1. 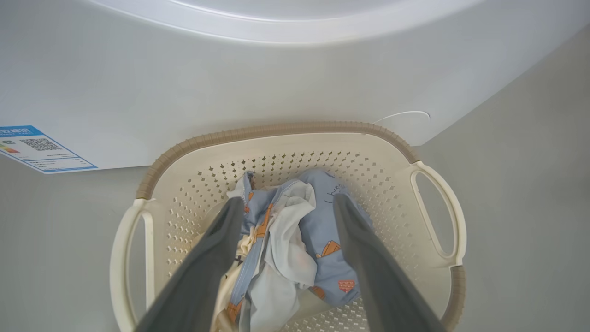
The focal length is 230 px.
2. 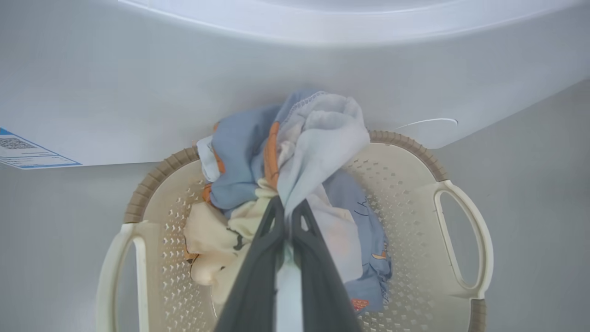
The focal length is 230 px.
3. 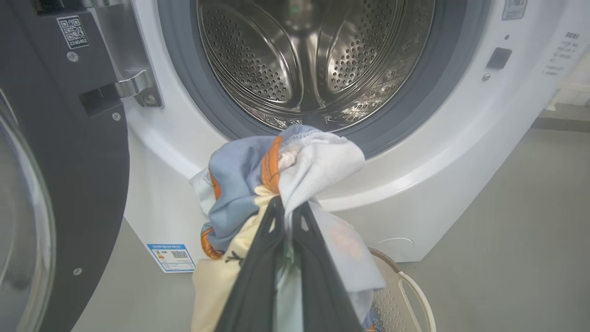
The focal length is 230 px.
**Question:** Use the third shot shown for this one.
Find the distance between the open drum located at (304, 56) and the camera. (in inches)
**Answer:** 20.3 inches, roughly.

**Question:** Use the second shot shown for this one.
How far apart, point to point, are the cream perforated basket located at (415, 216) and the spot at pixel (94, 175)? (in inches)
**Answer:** About 15.0 inches apart.

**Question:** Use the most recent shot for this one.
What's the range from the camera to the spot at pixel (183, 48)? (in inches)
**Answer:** 8.3 inches, roughly.

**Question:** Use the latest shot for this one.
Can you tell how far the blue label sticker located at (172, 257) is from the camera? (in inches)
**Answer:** Depth: 16.4 inches.

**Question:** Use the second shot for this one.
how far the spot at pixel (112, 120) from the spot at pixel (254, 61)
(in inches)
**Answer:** That's roughly 4.9 inches.

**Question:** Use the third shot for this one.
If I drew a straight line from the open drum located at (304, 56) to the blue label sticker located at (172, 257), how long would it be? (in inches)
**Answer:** The distance is about 19.4 inches.

